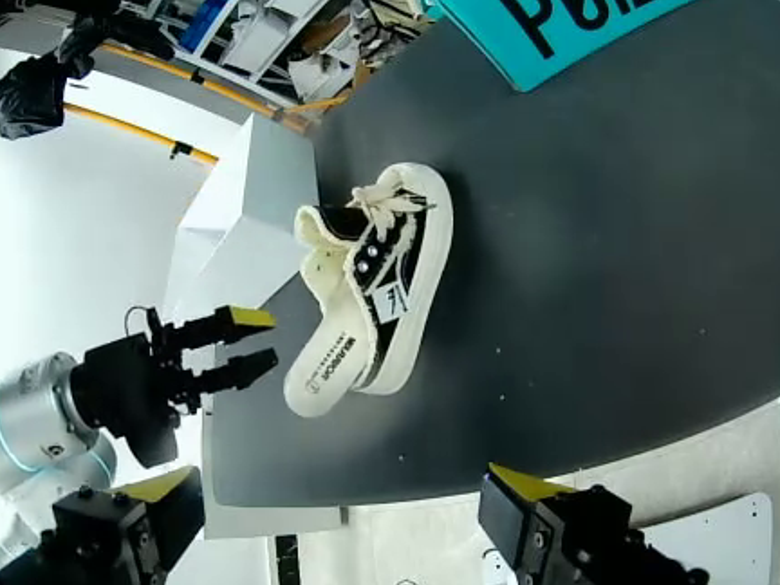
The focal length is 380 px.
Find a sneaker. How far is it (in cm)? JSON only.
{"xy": [374, 262], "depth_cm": 33.5}
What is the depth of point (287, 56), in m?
2.069
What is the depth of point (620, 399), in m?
0.222
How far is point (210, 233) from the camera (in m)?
0.861
